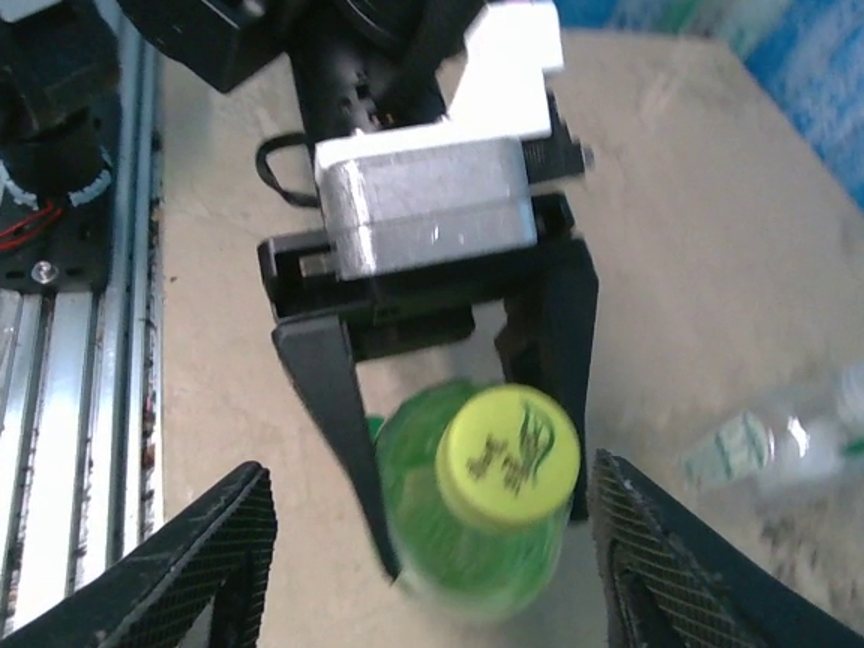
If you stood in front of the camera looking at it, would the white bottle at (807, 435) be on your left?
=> yes
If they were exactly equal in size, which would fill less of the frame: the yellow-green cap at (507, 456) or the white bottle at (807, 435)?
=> the white bottle
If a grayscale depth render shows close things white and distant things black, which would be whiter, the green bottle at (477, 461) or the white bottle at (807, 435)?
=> the green bottle
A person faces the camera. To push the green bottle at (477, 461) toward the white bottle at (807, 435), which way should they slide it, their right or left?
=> left
